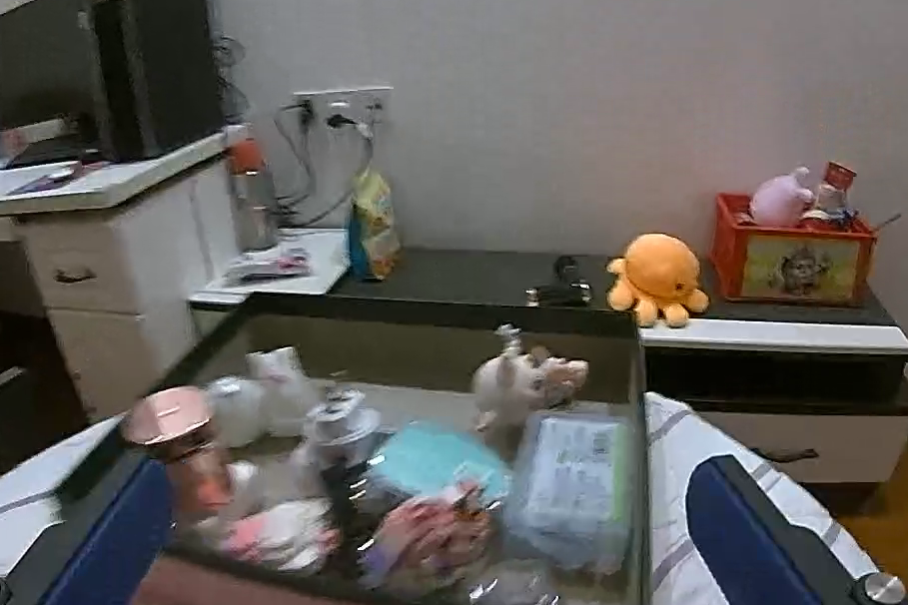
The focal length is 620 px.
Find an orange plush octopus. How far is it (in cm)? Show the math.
Location: (656, 275)
Edges: (656, 233), (658, 317)
Size in pixels = √((658 − 656)² + (317 − 233)²) = 84 px
Real size ≈ 15.2 cm
Distance = focal length × real size / size in pixels = 620 × 15.2 / 84 = 112.2 cm
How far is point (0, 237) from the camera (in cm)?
110.8
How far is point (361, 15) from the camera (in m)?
1.264
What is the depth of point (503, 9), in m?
1.183
